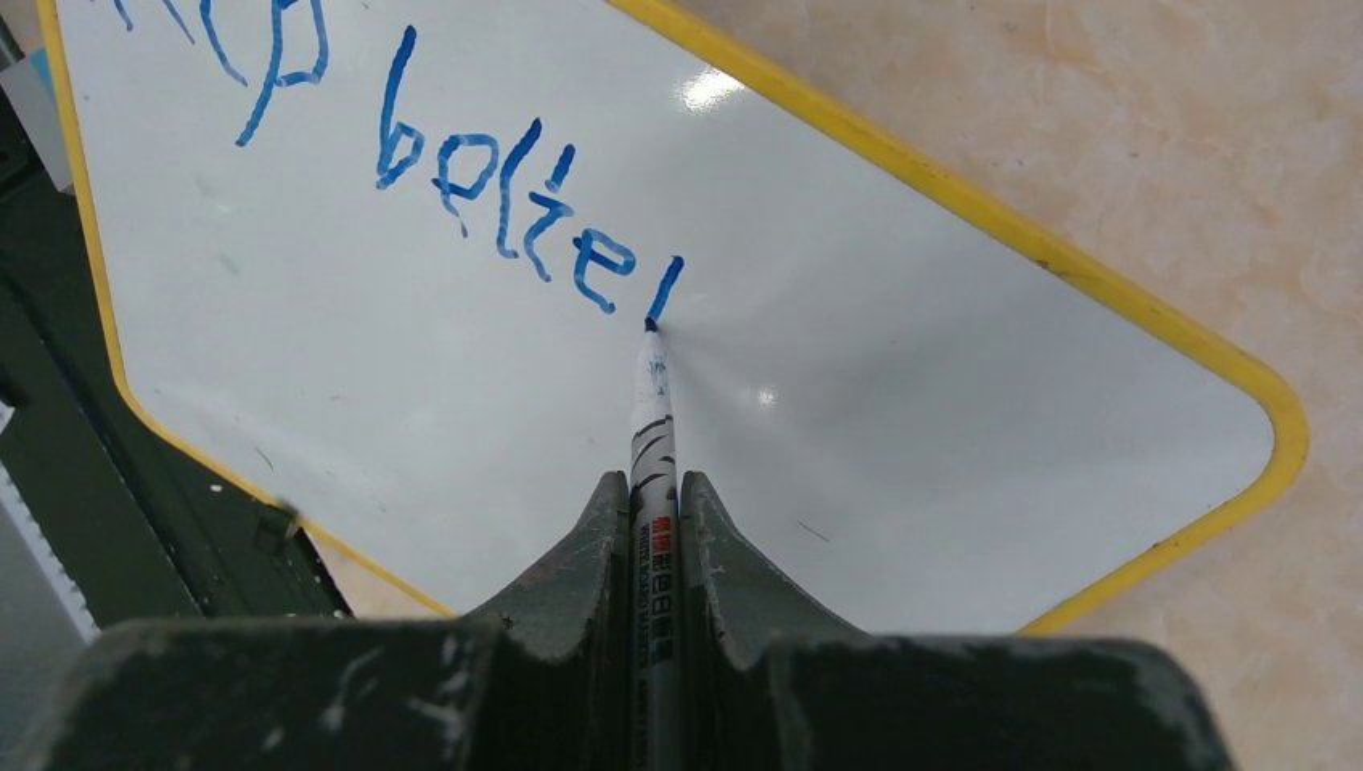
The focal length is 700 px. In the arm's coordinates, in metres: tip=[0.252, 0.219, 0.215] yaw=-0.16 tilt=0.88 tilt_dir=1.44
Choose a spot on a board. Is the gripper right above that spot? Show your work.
Board: pixel (404, 185)
Spot straight below the gripper: (683, 434)
Gap right in the image ≈ -0.075 m
Gap up in the image ≈ 0.078 m
Image right, in the arm's axes = (cos(yaw), sin(yaw)) = (cos(-0.16), sin(-0.16)) = (0.987, -0.159)
Image up, in the arm's axes = (-sin(yaw), cos(yaw)) = (0.159, 0.987)
Move = gap right × image right + gap up × image up = -0.075 × (0.987, -0.159) + 0.078 × (0.159, 0.987) = (-0.062, 0.089) m
New position = tip + move = (0.252, 0.219) + (-0.062, 0.089) = (0.190, 0.308) m
Length of the move = √((-0.062)² + 0.089²) = 0.108 m
Lined up (within 0.02 m)? 0.108 ≥ 0.02, so no
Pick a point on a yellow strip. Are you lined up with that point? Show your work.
Yellow strip: pixel (1095, 280)
Spot straight below the gripper: (683, 434)
Gap right in the image ≈ 0.093 m
Gap up in the image ≈ 0.044 m
Image right, in the arm's axes = (cos(yaw), sin(yaw)) = (cos(-0.16), sin(-0.16)) = (0.987, -0.159)
Image up, in the arm's axes = (-sin(yaw), cos(yaw)) = (0.159, 0.987)
Move = gap right × image right + gap up × image up = 0.093 × (0.987, -0.159) + 0.044 × (0.159, 0.987) = (0.099, 0.029) m
New position = tip + move = (0.252, 0.219) + (0.099, 0.029) = (0.351, 0.248) m
Length of the move = √(0.099² + 0.029²) = 0.103 m
Lined up (within 0.02 m)? 0.103 ≥ 0.02, so no
